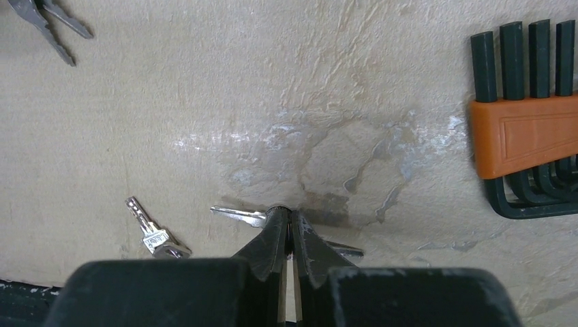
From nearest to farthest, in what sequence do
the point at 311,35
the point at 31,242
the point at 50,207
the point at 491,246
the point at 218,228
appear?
the point at 311,35 < the point at 491,246 < the point at 218,228 < the point at 50,207 < the point at 31,242

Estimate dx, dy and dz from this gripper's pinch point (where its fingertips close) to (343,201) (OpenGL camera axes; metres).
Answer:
(0.026, 0.009, 0.004)

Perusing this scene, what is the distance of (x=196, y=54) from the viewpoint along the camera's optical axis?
12.8 cm

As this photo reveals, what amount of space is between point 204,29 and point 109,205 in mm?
123

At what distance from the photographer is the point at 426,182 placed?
0.131 m

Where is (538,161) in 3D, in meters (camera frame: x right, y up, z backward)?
(0.090, 0.002, -0.108)

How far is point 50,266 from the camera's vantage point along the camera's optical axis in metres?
0.218

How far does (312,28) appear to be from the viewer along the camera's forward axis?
0.375ft

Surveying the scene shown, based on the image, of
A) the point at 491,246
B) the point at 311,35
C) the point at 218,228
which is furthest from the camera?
the point at 218,228

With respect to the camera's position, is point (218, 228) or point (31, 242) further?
point (31, 242)

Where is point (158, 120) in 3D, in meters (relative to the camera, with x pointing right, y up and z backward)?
(-0.067, 0.023, -0.146)

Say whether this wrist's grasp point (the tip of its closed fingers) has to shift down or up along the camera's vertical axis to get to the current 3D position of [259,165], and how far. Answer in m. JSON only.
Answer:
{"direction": "up", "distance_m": 0.027}

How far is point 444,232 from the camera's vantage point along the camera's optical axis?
0.460 feet

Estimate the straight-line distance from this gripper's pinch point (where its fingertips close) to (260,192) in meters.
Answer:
0.021

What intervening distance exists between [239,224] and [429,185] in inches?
3.90

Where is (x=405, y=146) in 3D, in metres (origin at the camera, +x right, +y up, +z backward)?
(0.047, 0.009, -0.126)

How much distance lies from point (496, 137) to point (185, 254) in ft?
0.558

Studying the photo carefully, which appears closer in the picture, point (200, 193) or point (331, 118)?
point (331, 118)

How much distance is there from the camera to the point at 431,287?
32mm

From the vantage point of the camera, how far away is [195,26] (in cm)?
12.3

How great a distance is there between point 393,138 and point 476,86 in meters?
0.035

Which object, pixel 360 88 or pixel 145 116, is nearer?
pixel 360 88

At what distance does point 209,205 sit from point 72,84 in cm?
9.1

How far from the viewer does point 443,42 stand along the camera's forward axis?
0.353 feet

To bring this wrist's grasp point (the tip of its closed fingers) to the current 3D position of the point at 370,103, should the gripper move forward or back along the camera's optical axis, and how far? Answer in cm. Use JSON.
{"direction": "back", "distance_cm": 2.6}

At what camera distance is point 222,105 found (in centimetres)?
13.6

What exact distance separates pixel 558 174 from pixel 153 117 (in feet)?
0.578
